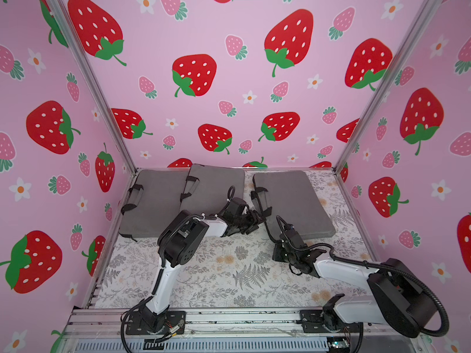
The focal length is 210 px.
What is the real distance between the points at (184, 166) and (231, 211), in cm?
54.5
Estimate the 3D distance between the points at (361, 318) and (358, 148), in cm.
83.6
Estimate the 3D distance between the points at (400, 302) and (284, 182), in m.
0.773
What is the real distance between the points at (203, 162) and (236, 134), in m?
0.257
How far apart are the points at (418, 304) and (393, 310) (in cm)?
5.4
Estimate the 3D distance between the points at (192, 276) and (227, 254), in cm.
16.9
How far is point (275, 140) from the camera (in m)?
1.135
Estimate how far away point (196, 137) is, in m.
1.118
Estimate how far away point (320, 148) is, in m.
1.177
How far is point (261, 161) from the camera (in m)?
1.243
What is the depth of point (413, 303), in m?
0.426
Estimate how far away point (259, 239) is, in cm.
96.2
